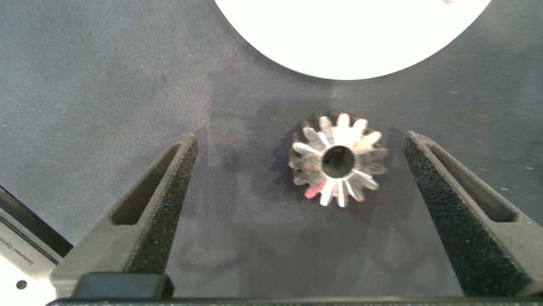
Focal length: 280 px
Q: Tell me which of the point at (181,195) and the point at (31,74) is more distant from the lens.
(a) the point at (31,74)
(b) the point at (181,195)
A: (a)
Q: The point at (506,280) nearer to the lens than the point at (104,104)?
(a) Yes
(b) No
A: (a)
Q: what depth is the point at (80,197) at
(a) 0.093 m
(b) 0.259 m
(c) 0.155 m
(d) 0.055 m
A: (c)
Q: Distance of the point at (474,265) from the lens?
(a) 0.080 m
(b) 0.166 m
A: (a)
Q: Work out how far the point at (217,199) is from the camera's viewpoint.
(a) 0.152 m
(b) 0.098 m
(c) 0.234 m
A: (a)
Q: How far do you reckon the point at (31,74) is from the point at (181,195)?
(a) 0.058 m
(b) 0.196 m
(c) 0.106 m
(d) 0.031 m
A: (c)
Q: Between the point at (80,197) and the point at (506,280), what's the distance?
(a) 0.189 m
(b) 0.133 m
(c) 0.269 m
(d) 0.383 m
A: (a)
